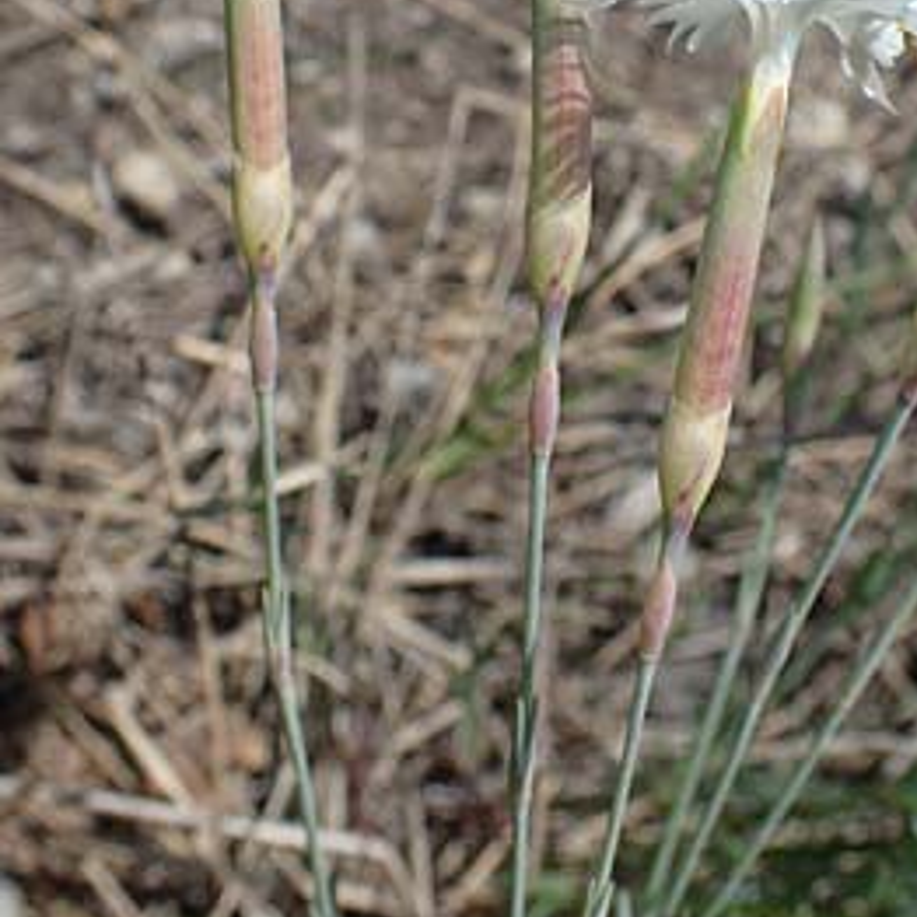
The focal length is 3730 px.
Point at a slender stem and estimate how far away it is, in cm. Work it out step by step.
Position in the image: (785, 652)
Edges: (663, 915), (901, 404)
Span in pixels = √((901 - 663)² + (915 - 404)²) = 564 px
Real span ≈ 3.4 cm
Depth = focal length × real span / span in pixels = 3730 × 3.4 / 564 = 22.5 cm
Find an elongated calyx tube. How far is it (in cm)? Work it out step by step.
Position in the image: (719, 330)
Edges: (649, 652), (775, 57)
Span in pixels = √((775 - 649)² + (652 - 57)²) = 608 px
Real span ≈ 3.4 cm
Depth = focal length × real span / span in pixels = 3730 × 3.4 / 608 = 20.9 cm
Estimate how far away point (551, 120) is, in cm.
21.2
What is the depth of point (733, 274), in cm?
20.9
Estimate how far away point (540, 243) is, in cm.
21.4
